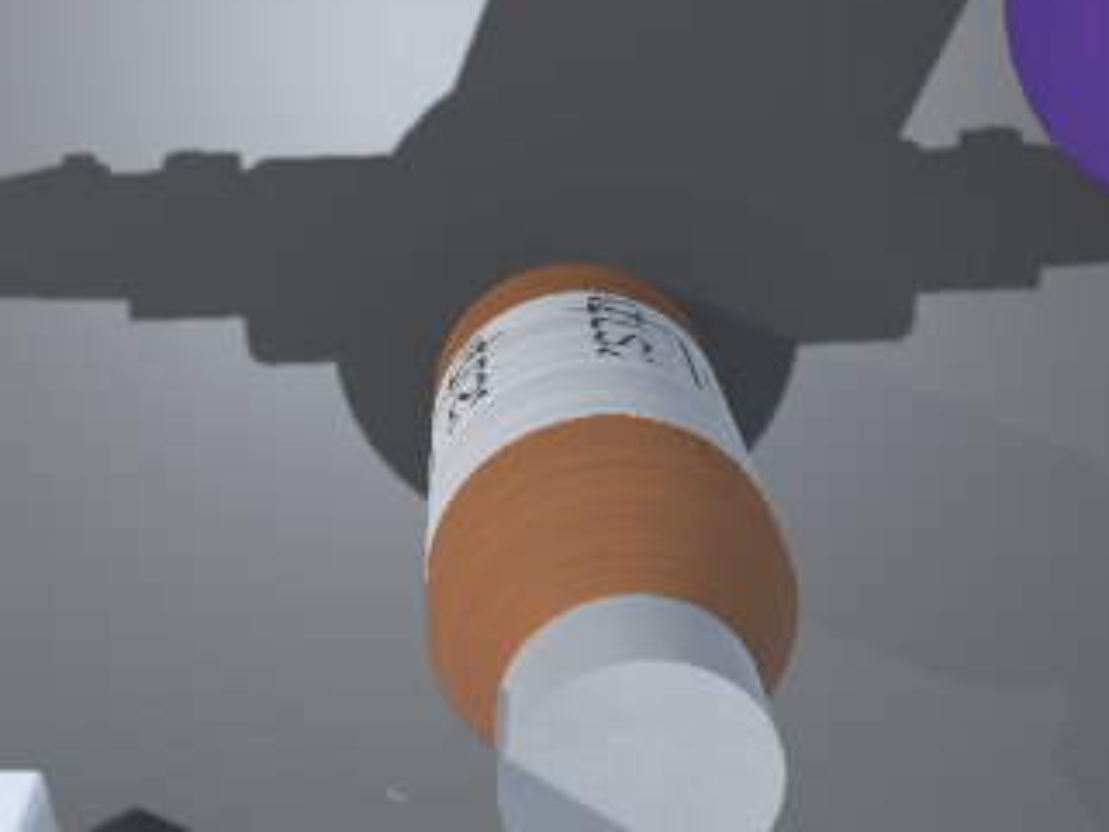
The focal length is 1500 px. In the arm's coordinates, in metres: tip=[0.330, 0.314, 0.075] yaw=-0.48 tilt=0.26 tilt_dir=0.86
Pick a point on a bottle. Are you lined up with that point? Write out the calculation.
Bottle: at (606, 585)
Going straight down, the gripper lands at: (628, 520)
Gap right in the picture ~ -0.004 m
Gap up in the picture ~ -0.004 m
Picture right, in the arm's axes = (cos(yaw), sin(yaw)) = (cos(-0.48), sin(-0.48)) = (0.887, -0.462)
Picture up, in the arm's axes = (-sin(yaw), cos(yaw)) = (0.462, 0.887)
Move = gap right * picture right + gap up * picture up = -0.004 * (0.887, -0.462) + (-0.004) * (0.462, 0.887) = (-0.005, -0.002) m
Goal = tip + move = (0.330, 0.314) + (-0.005, -0.002) = (0.325, 0.312) m
Length of the move = sqrt((-0.005)**2 + (-0.002)**2) = 0.005 m
Lined up (within 0.02 m)? 0.005 < 0.02, so yes
